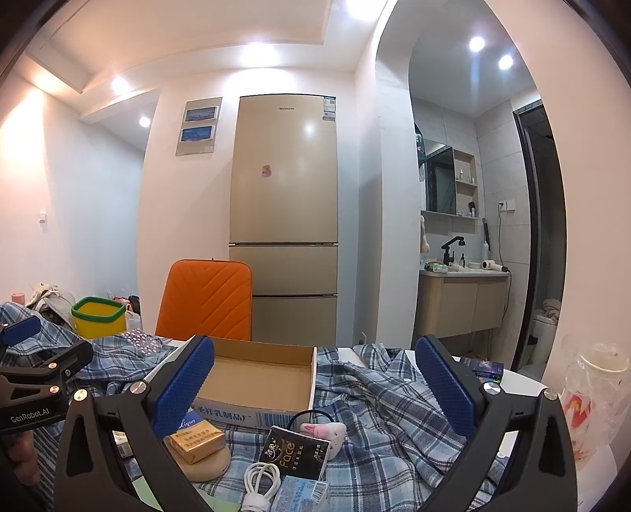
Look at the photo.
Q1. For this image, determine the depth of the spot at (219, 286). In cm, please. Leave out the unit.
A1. 70

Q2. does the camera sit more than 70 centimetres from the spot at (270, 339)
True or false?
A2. True.

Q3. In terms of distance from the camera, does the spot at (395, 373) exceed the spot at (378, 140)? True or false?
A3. False.

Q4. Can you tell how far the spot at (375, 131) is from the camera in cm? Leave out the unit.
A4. 125

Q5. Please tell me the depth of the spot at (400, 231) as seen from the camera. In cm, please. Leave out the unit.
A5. 124

